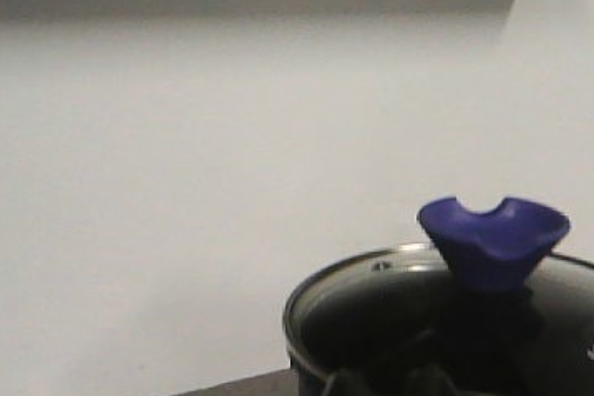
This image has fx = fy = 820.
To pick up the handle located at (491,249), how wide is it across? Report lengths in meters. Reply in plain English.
roughly 0.048 m
